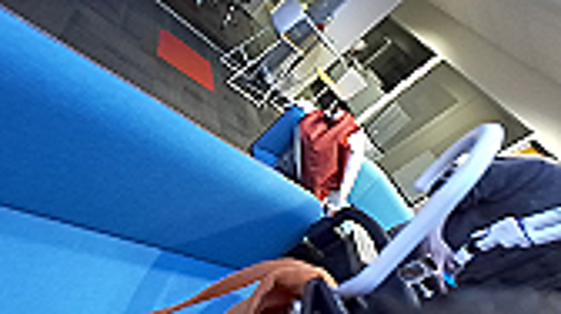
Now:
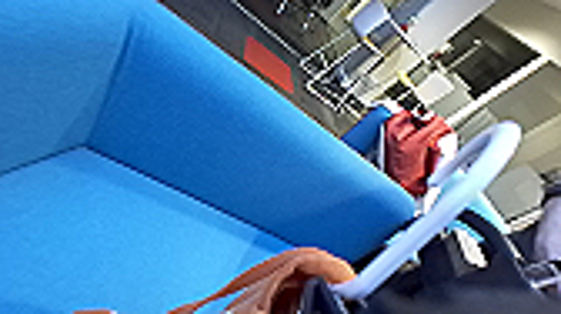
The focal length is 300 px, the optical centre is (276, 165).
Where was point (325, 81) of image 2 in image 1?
[248, 78]
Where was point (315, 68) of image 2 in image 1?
[238, 64]
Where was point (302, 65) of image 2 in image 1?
[223, 60]
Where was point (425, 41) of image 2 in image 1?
[342, 39]
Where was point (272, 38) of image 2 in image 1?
[190, 31]
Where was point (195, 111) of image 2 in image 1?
[60, 133]
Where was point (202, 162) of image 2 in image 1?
[79, 187]
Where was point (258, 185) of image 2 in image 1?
[153, 205]
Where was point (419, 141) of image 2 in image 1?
[330, 139]
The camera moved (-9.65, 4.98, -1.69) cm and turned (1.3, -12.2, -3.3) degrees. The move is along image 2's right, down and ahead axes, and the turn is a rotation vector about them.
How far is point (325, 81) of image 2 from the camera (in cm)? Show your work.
Same point in image 1: (248, 78)
Lens distortion: small
Without the rotation = (248, 78) rotated by (-1.3, 12.2, 3.3) degrees = (317, 85)
Disparity in x = 317 - 325 = -8 px, too small to triangulate
Depth ~ 403.4 cm
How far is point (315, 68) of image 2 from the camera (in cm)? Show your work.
Same point in image 1: (238, 64)
Lens distortion: small
Without the rotation = (238, 64) rotated by (-1.3, 12.2, 3.3) degrees = (308, 72)
Disparity in x = 308 - 315 = -7 px, too small to triangulate
Depth ~ 412.4 cm
